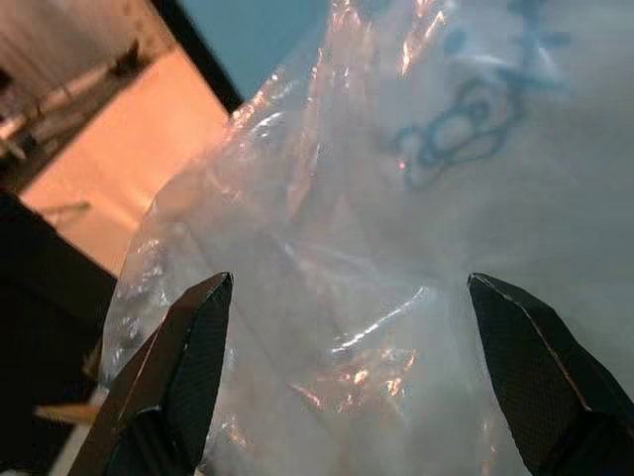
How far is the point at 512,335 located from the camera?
8.8 centimetres

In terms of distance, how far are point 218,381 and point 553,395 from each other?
0.234 ft

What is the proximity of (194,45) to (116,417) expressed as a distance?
1.065 feet

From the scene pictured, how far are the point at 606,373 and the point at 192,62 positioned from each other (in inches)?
13.67

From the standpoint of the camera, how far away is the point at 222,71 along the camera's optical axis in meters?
0.33

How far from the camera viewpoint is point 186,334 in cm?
7.8

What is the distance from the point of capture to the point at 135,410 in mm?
65

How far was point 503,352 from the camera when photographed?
3.61 inches

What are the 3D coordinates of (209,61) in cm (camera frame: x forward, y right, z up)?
(32.9, -8.8, 14.2)

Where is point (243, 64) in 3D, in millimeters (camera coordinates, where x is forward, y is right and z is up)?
(325, -60, 137)

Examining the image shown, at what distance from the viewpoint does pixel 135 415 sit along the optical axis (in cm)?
6.4

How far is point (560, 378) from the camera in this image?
0.07 m

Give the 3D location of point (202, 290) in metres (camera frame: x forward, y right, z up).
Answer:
(0.095, -0.027, -0.013)

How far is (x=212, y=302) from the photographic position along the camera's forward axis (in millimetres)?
92

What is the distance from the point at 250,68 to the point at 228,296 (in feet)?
0.87

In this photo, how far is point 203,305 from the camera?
0.09 m

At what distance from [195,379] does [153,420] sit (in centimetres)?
1.3
